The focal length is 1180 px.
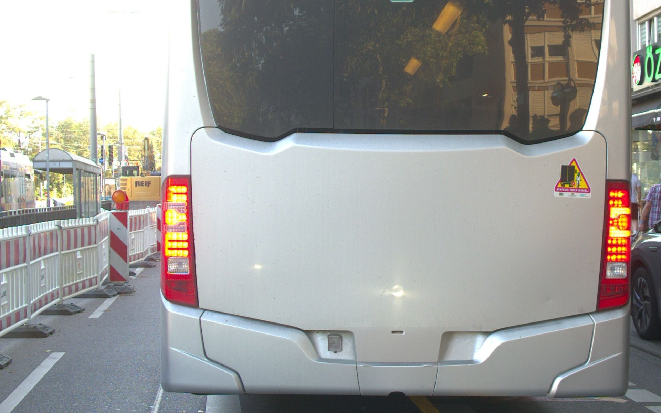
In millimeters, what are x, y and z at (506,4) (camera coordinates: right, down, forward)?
(920, -1012, 6091)

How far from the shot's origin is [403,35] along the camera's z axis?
19.9 ft

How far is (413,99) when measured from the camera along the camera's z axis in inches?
239

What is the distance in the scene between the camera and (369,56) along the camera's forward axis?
239 inches

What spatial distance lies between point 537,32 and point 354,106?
102cm

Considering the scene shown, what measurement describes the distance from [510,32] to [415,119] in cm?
66

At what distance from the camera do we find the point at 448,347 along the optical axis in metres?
6.12

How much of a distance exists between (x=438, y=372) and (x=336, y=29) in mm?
1825

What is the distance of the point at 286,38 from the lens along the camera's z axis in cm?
608

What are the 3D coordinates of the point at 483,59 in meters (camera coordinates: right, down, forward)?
(0.80, -0.73, 6.10)

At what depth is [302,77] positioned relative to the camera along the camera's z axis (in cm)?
606

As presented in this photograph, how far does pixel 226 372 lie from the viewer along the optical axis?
20.0 ft

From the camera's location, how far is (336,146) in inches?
238

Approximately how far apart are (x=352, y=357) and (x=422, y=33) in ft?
5.55

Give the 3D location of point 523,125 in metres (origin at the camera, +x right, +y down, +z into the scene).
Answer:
(1.01, -0.39, 6.08)

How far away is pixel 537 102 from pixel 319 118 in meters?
1.14

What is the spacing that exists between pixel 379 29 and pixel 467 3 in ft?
1.53

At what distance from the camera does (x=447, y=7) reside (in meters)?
5.98
